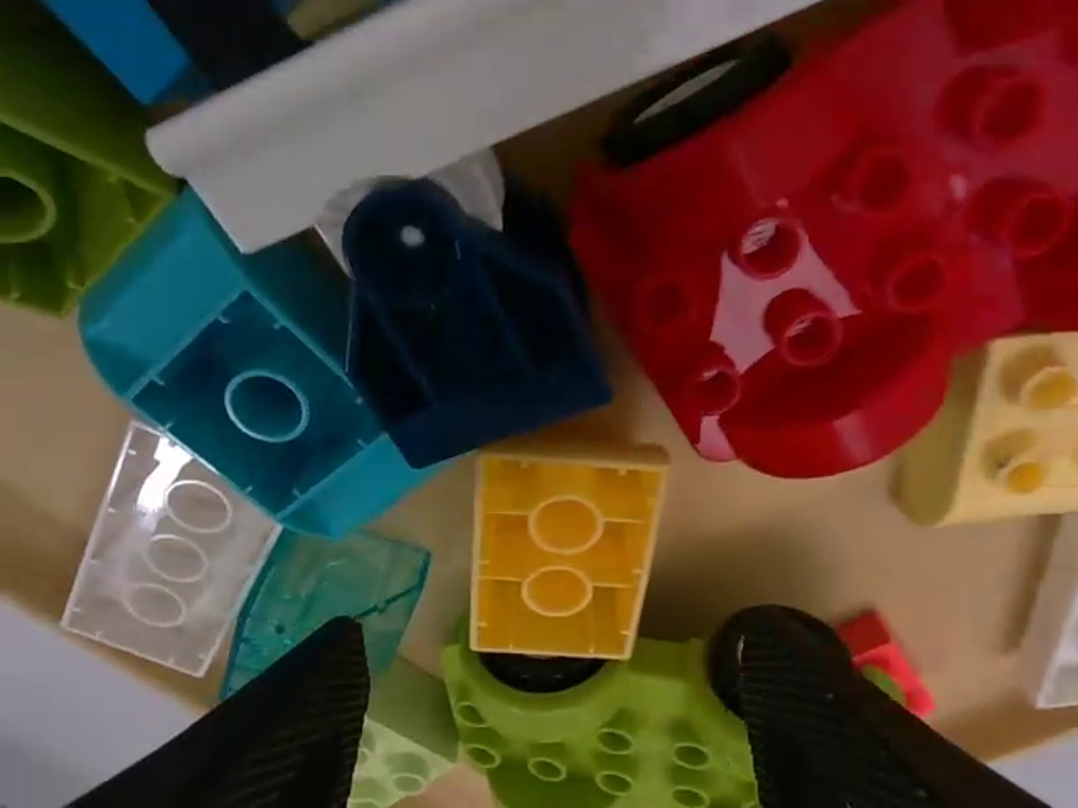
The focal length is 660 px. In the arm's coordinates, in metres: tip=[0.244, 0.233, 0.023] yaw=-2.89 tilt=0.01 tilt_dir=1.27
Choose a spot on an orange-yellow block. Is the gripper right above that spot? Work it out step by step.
Orange-yellow block: pixel (565, 552)
Going straight down, the gripper lands at: (557, 534)
Gap right in the picture ≈ 0.001 m
Gap up in the picture ≈ -0.004 m
Picture right, in the arm's axes = (cos(yaw), sin(yaw)) = (cos(-2.89), sin(-2.89)) = (-0.969, -0.249)
Picture up, in the arm's axes = (-sin(yaw), cos(yaw)) = (0.249, -0.969)
Move = gap right × picture right + gap up × picture up = 0.001 × (-0.969, -0.249) + (-0.004) × (0.249, -0.969) = (-0.002, 0.004) m
New position = tip + move = (0.244, 0.233) + (-0.002, 0.004) = (0.242, 0.237) m
Distance to move = √((-0.002)² + 0.004²) = 0.004 m
Lined up (within 0.02 m)? 0.004 < 0.02, so yes
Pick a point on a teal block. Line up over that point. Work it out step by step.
Teal block: pixel (255, 396)
Going straight down, the gripper lands at: (557, 534)
Gap right in the picture ≈ -0.047 m
Gap up in the picture ≈ 0.030 m
Picture right, in the arm's axes = (cos(yaw), sin(yaw)) = (cos(-2.89), sin(-2.89)) = (-0.969, -0.249)
Picture up, in the arm's axes = (-sin(yaw), cos(yaw)) = (0.249, -0.969)
Move = gap right × picture right + gap up × picture up = -0.047 × (-0.969, -0.249) + 0.030 × (0.249, -0.969) = (0.053, -0.017) m
New position = tip + move = (0.244, 0.233) + (0.053, -0.017) = (0.297, 0.216) m
Distance to move = √(0.053² + (-0.017)²) = 0.056 m
Lined up before the move (within 0.02 m)? 0.056 ≥ 0.02, so no
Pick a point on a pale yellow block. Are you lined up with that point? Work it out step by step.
Pale yellow block: pixel (1011, 430)
Going straight down, the gripper lands at: (557, 534)
Gap right in the picture ≈ 0.077 m
Gap up in the picture ≈ 0.021 m
Picture right, in the arm's axes = (cos(yaw), sin(yaw)) = (cos(-2.89), sin(-2.89)) = (-0.969, -0.249)
Picture up, in the arm's axes = (-sin(yaw), cos(yaw)) = (0.249, -0.969)
Move = gap right × picture right + gap up × picture up = 0.077 × (-0.969, -0.249) + 0.021 × (0.249, -0.969) = (-0.069, -0.040) m
New position = tip + move = (0.244, 0.233) + (-0.069, -0.040) = (0.175, 0.193) m
Distance to move = √((-0.069)² + (-0.040)²) = 0.080 m
Lined up (within 0.02 m)? 0.080 ≥ 0.02, so no
